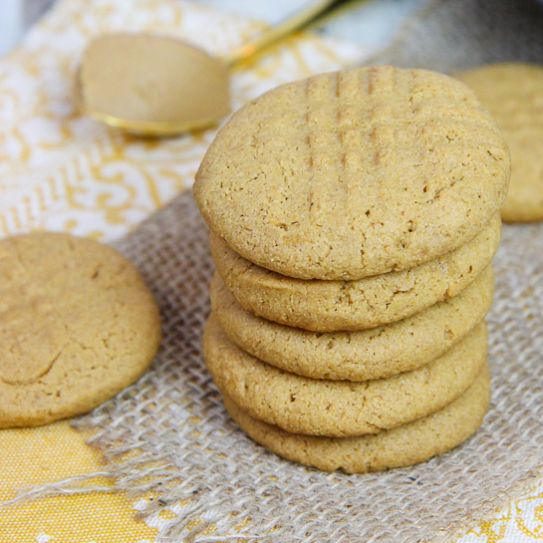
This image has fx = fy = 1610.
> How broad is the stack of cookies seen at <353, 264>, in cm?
5.8 centimetres.
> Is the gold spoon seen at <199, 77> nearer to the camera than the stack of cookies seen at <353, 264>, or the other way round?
The stack of cookies.
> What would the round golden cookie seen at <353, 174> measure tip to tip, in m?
0.065 metres.
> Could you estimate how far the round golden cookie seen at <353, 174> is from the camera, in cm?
33.2 centimetres.
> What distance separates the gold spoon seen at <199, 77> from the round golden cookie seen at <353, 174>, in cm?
11.9 centimetres.
